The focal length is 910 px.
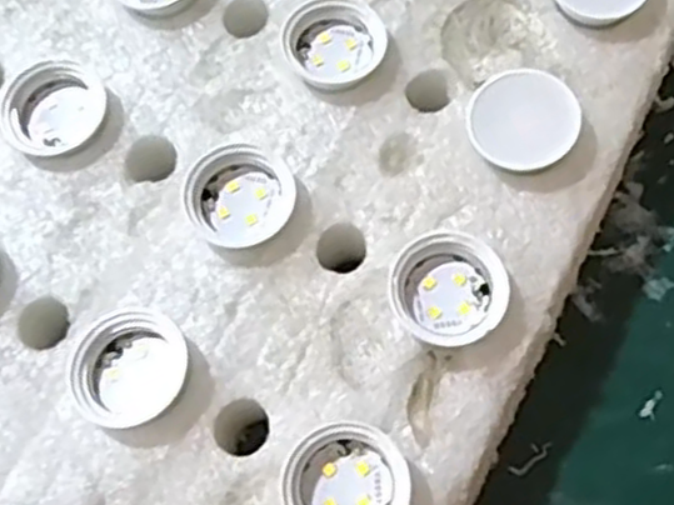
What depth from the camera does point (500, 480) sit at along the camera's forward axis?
28.6cm

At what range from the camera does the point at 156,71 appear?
310mm

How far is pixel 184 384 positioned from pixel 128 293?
1.36 inches

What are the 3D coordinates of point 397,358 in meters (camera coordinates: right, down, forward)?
(0.018, 0.031, 0.269)

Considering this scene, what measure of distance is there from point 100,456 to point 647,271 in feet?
0.610

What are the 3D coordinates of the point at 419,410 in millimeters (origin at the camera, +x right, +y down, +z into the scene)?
(24, 45, 262)

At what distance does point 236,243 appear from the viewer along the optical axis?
0.285 meters

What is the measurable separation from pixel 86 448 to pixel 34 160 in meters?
0.097

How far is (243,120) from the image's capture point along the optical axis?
30.2cm

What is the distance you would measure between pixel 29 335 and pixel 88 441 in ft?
0.128

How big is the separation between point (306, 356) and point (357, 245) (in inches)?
1.49

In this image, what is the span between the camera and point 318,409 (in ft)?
0.865

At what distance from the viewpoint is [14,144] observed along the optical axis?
303mm

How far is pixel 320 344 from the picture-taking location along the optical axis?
0.888 ft

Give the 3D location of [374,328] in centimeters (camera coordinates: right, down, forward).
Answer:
(1.1, 2.2, 27.1)

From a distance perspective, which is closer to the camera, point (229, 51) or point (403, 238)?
point (403, 238)

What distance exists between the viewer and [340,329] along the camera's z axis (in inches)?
10.69

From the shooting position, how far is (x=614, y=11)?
29.5 centimetres

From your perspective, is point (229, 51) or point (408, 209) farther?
point (229, 51)

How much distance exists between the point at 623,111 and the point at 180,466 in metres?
0.176

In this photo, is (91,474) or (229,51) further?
(229,51)
